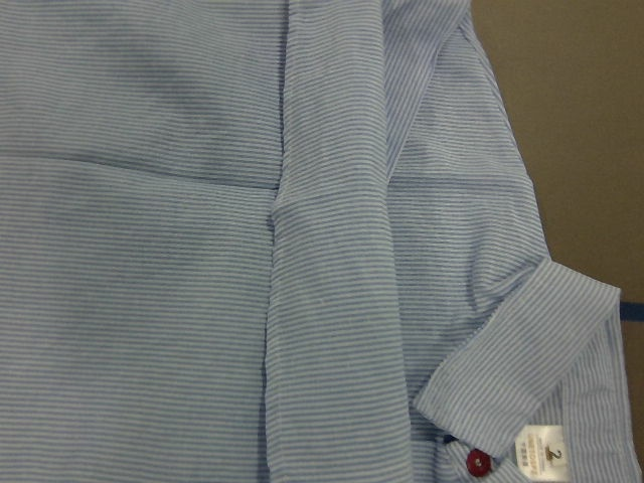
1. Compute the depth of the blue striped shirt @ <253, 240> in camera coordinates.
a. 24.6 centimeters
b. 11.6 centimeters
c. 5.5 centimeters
a
